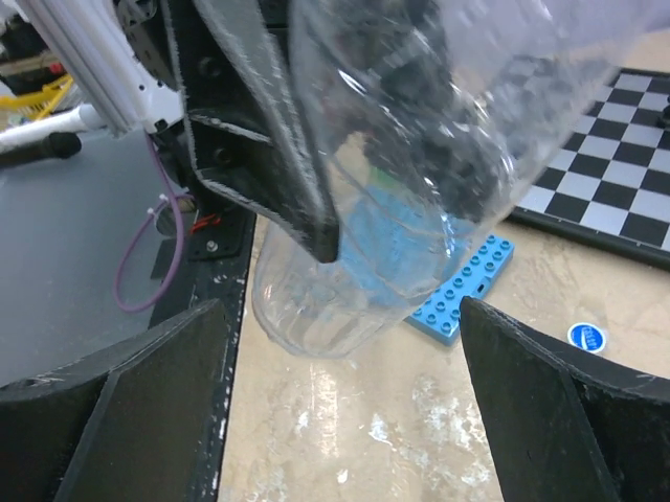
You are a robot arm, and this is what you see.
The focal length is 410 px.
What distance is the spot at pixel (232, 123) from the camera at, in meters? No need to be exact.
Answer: 0.13
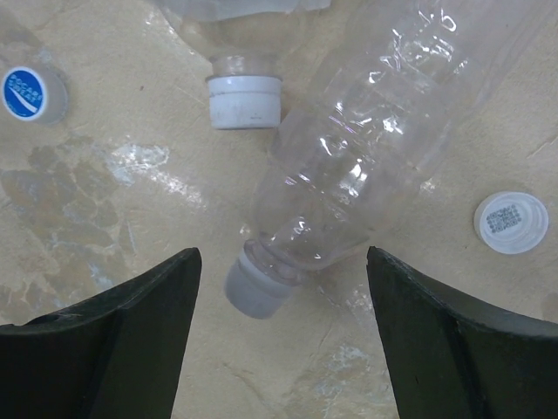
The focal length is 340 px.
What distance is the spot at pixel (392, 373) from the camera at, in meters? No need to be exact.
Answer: 0.11
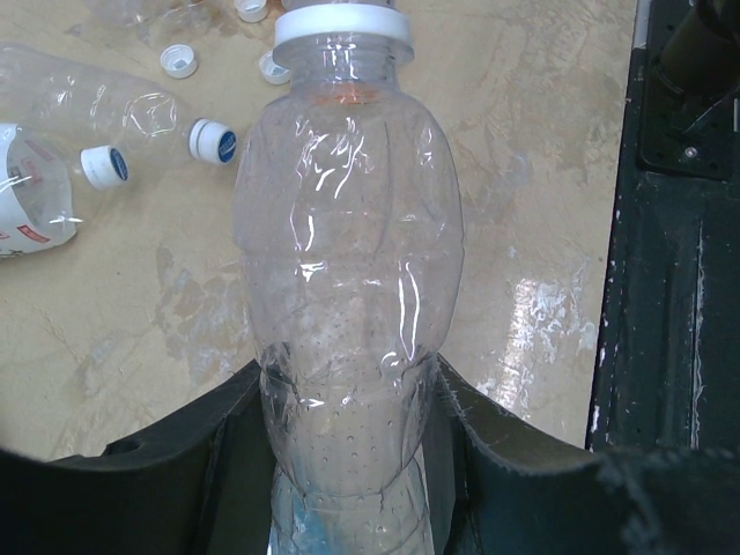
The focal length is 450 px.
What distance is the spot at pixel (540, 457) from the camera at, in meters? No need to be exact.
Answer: 0.06
